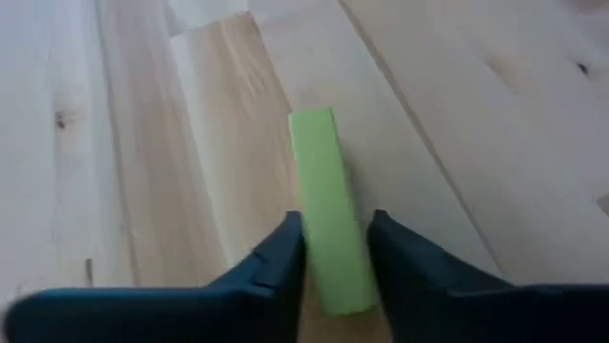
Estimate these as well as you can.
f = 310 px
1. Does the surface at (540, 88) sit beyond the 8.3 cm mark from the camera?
Yes.
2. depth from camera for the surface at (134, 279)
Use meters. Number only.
0.112
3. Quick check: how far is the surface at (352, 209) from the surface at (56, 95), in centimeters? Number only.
15.7
